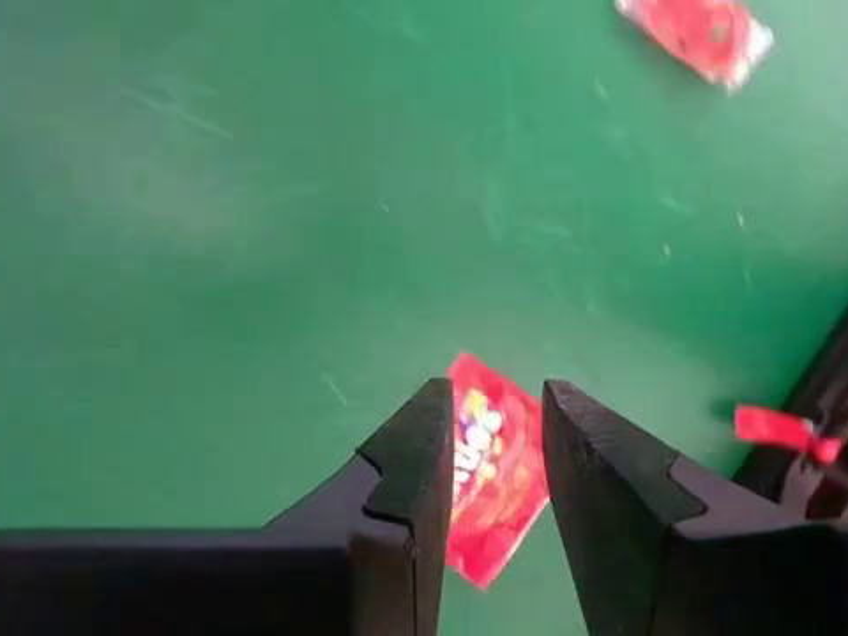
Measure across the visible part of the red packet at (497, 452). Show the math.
Real size ≈ 9.6 cm
Endpoints: (496, 575), (498, 375)
Apparent size = √((498 - 496)² + (575 - 375)²) = 200 px
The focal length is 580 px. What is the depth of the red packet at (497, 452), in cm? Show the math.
Depth = focal length · real size / apparent size = 580 · 9.6 / 200 = 27.8 cm
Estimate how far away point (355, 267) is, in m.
0.236
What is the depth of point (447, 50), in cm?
23.1
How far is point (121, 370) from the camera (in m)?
0.221
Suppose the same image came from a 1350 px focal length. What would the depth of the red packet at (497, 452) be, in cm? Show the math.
Depth = focal length · real size / apparent size = 1350 · 9.6 / 200 = 64.8 cm
